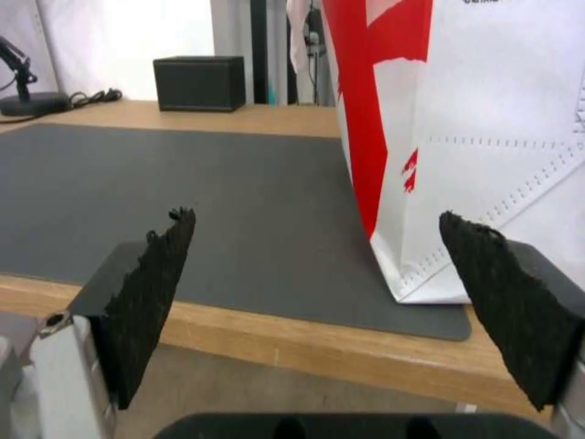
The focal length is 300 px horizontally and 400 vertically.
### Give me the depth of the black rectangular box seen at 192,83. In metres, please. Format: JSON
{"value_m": 0.740}

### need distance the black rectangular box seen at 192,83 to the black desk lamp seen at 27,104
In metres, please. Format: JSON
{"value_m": 0.414}

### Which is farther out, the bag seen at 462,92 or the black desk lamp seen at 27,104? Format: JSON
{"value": "black desk lamp"}

